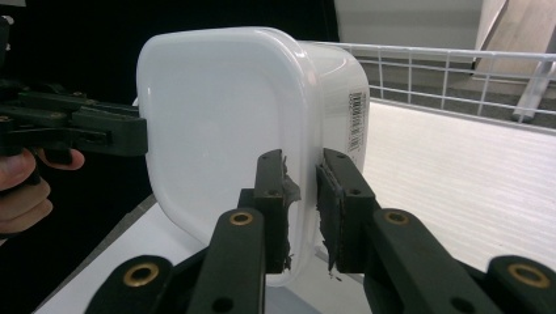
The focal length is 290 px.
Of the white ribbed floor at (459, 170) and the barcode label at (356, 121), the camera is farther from the white ribbed floor.
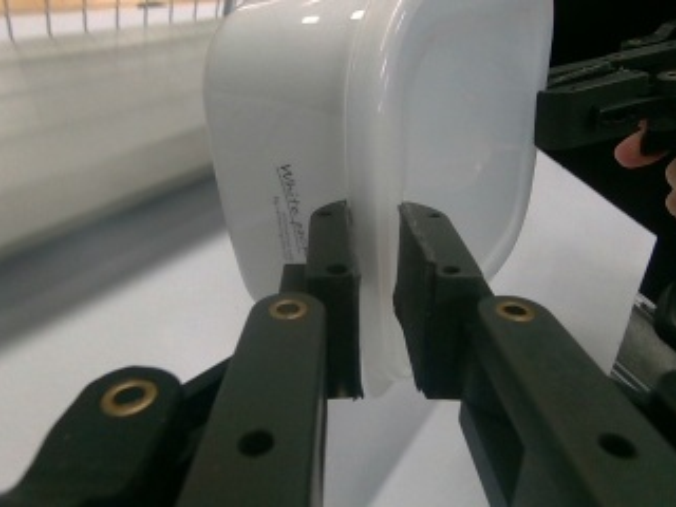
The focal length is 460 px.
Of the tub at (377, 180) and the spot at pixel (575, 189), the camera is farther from the spot at pixel (575, 189).
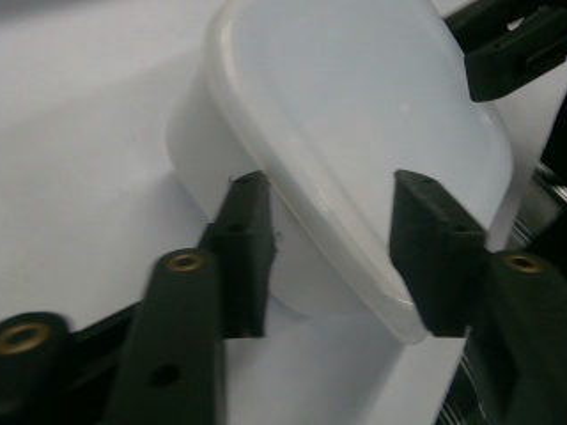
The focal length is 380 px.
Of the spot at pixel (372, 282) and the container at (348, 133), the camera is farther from the container at (348, 133).
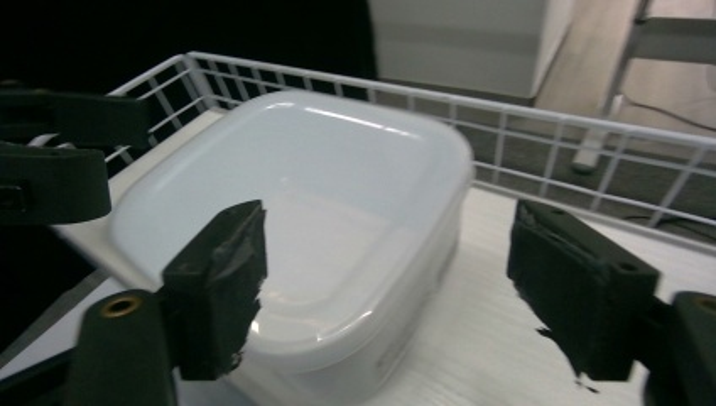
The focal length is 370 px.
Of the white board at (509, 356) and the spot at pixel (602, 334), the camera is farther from the white board at (509, 356).
